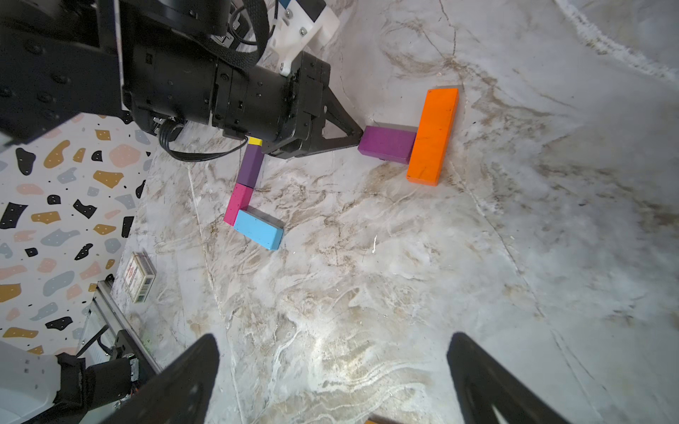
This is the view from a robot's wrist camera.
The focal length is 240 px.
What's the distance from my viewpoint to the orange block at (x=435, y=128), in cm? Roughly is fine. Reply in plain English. Seen from the camera, the orange block at (x=435, y=128) lies at a depth of 23 cm.
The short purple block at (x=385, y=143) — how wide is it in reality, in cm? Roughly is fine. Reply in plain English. The real width of the short purple block at (x=385, y=143) is roughly 3 cm.
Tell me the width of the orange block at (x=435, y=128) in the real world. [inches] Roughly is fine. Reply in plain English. The span of the orange block at (x=435, y=128) from edge to edge is 1 in.
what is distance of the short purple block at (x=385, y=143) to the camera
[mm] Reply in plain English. In camera coordinates, the short purple block at (x=385, y=143) has a depth of 253 mm.
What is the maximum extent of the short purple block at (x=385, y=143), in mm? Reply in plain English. At its longest, the short purple block at (x=385, y=143) measures roughly 57 mm.
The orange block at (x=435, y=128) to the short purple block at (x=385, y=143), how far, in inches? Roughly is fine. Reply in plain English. Taking depth into account, the orange block at (x=435, y=128) and the short purple block at (x=385, y=143) are 2 in apart.
